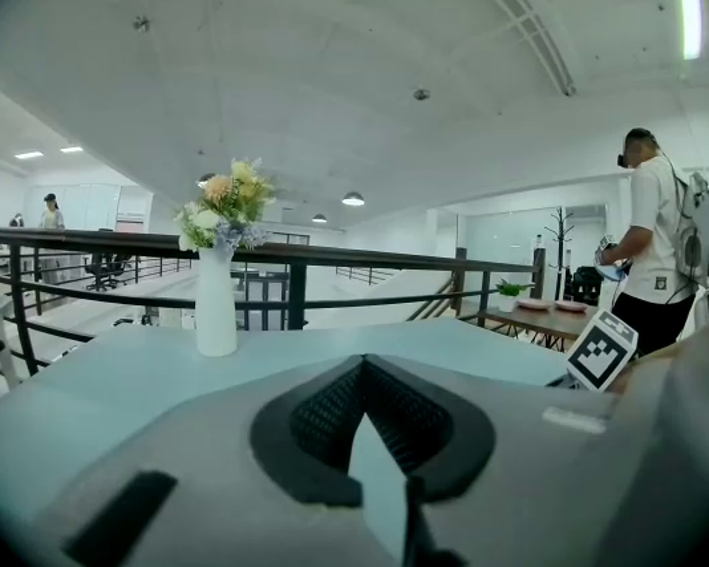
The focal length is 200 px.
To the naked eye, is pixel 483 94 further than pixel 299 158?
No

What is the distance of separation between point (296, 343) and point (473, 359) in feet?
1.525

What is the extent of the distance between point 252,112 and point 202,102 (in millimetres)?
898

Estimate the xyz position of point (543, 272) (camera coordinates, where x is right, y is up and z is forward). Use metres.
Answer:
(2.379, 0.064, 1.947)

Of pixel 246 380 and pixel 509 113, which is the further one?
pixel 509 113

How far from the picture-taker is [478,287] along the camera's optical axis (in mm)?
3603

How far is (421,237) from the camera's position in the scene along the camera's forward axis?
4.375 metres

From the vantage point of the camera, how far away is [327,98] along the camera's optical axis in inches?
92.81

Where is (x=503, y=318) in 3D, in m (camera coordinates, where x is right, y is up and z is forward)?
(0.773, -0.199, 0.899)

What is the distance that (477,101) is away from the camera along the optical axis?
1.997 metres

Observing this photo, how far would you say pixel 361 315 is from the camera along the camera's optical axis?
8.071 feet

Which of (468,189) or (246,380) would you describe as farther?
(468,189)

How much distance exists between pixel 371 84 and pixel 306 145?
6.436 ft

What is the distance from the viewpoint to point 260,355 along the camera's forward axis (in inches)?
17.13

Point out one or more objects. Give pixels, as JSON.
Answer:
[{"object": "person", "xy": [660, 235]}]

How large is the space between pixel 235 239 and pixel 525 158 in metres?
3.580

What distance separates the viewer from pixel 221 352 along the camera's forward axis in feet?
1.303

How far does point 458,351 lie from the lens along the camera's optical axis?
515mm
